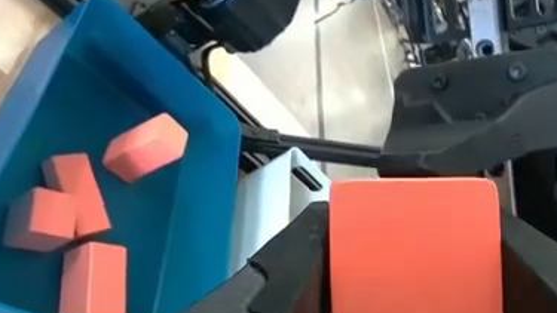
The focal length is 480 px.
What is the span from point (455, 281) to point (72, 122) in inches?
15.55

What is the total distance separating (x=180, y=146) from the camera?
42.5cm

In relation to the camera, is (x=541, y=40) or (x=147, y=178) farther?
(x=147, y=178)

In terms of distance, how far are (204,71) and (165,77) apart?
0.09 m

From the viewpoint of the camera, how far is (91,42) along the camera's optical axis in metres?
0.44

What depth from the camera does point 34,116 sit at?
0.39 metres

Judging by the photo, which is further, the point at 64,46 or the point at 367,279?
the point at 64,46

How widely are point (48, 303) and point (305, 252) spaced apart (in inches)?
12.65

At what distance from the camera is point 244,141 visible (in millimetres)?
571

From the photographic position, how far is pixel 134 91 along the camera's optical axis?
1.573 feet

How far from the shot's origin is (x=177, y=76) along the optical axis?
468mm

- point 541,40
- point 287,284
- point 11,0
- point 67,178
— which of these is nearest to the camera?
point 287,284

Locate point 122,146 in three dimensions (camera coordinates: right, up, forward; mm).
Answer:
(-126, 9, 425)

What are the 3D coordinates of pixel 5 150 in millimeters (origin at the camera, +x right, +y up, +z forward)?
(-150, 4, 296)

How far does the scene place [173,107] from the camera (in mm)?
499

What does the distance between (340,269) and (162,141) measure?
350 mm

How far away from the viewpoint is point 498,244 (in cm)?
8.0

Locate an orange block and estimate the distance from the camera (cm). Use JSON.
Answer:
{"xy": [416, 261], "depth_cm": 8.1}
